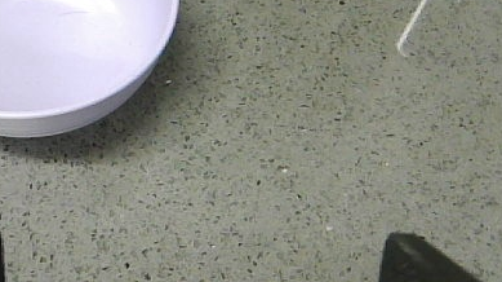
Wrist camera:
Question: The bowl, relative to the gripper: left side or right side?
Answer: Left

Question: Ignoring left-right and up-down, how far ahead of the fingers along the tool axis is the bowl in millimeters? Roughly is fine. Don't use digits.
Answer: Two hundred twenty-five millimetres

